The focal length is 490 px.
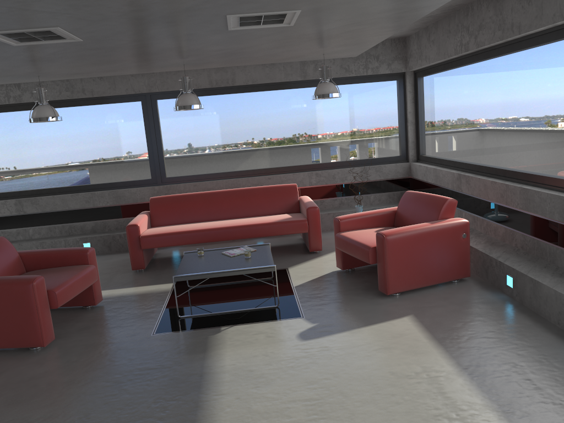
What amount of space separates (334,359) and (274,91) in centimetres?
531

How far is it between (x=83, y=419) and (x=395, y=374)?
215cm

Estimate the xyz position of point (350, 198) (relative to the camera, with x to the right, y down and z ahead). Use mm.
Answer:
(1155, -229, 8292)

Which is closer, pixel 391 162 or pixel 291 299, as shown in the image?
pixel 291 299

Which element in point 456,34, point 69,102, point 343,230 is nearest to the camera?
point 343,230

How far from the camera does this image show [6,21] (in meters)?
3.27

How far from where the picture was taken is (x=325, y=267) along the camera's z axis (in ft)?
20.0

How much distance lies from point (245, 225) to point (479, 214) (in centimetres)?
296

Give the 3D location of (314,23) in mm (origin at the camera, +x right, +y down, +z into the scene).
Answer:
(285, -1635, 4246)

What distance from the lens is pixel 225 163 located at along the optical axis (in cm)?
817

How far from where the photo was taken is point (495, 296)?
4723mm

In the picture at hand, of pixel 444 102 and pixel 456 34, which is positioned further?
pixel 444 102

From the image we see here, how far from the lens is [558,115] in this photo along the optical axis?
4.60m

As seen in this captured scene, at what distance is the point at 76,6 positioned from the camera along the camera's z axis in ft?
10.0

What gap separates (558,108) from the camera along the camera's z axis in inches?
181

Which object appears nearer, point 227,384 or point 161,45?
point 227,384

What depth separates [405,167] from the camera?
8.28 m

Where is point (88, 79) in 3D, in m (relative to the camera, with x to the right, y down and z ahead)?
(-3.01, -2.06, 7.62)

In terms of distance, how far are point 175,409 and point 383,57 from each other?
6486mm

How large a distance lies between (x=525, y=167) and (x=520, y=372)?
2.62m

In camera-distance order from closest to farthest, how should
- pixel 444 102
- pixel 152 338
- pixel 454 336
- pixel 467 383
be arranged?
pixel 467 383
pixel 454 336
pixel 152 338
pixel 444 102

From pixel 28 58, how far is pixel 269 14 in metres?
2.56

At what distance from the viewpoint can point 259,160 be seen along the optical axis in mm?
8204
